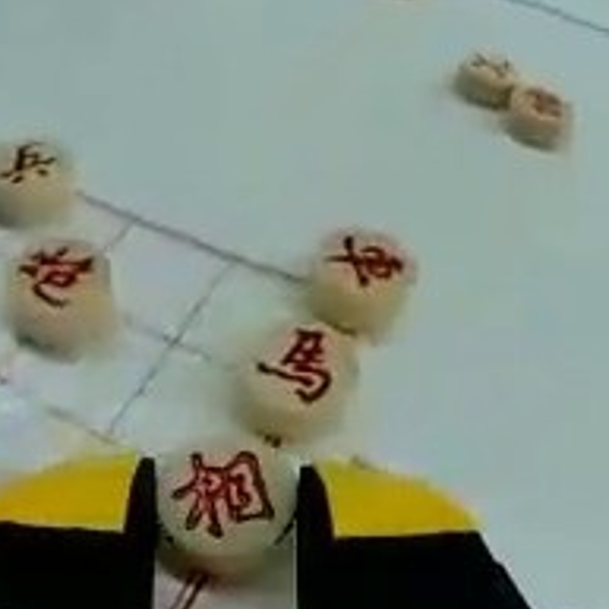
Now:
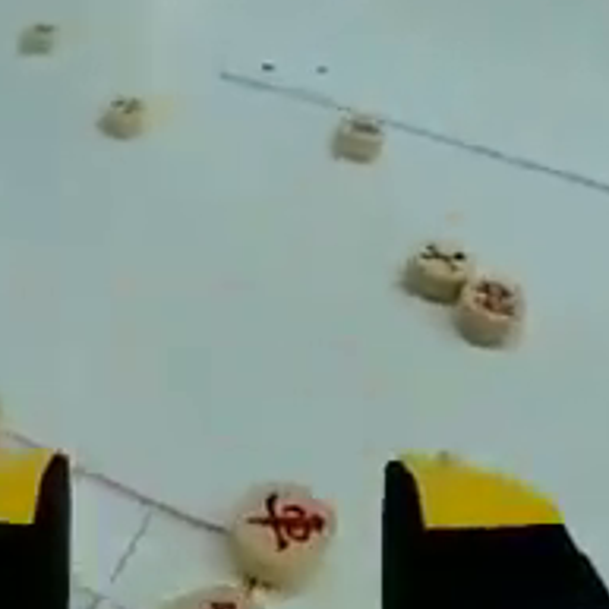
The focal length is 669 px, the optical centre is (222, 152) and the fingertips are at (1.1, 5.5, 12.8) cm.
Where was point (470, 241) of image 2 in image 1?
[512, 65]
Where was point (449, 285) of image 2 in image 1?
[498, 90]
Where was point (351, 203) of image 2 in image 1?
[396, 27]
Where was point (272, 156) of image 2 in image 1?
out of view
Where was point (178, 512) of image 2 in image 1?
[252, 263]
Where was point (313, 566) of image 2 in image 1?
[395, 308]
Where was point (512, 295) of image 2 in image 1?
[561, 104]
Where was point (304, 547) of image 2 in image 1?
[386, 285]
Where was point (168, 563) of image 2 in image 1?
[247, 306]
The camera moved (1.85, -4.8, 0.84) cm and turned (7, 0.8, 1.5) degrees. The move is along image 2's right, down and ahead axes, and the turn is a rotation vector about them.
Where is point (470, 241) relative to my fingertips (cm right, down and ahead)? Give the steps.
Match in image 1: (512, 65)
Lens distortion: too large to triangulate
Depth by eye ≈ 27.7 cm
Right of the camera ≈ 10.9 cm
Down from the camera ≈ 3.9 cm
From the fingertips = (right, down, depth) − fingertips = (10.9, 3.9, 27.7) − (1.1, 5.5, 12.8) = (9.8, -1.6, 14.9) cm
Is that point where the fingertips would close? no
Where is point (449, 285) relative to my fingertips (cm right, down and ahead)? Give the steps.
Match in image 1: (498, 90)
Lens distortion: too large to triangulate
Depth by eye ≈ 23.9 cm
Right of the camera ≈ 8.6 cm
Down from the camera ≈ 5.0 cm
From the fingertips = (right, down, depth) − fingertips = (8.6, 5.0, 23.9) − (1.1, 5.5, 12.8) = (7.5, -0.5, 11.1) cm
Is that point where the fingertips would close? no
